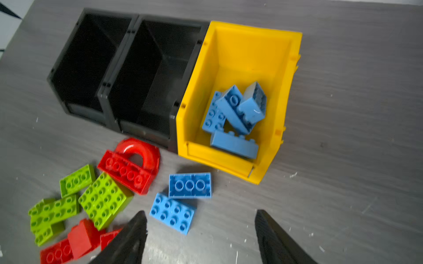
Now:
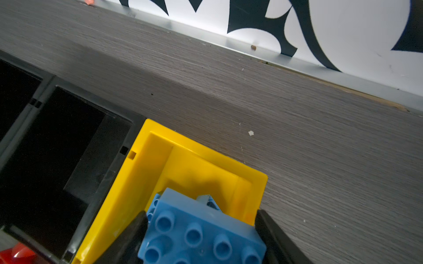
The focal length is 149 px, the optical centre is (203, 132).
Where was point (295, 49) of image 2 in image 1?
out of view
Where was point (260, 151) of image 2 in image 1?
hidden
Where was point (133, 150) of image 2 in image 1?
[205, 40]
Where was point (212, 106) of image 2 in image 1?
hidden
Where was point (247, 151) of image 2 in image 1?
hidden
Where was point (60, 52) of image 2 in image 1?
hidden
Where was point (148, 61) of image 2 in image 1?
[187, 16]
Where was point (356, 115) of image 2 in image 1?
[366, 17]
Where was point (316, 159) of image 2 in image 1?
[336, 54]
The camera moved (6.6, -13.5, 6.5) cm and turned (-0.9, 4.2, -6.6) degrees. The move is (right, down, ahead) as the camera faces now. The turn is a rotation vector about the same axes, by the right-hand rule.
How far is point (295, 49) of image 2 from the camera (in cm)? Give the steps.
In image 1: out of view, so can't triangulate
Depth by eye ≈ 23.8 cm
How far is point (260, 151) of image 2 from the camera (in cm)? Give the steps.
In image 1: hidden, so can't triangulate
Depth by eye ≈ 20.7 cm
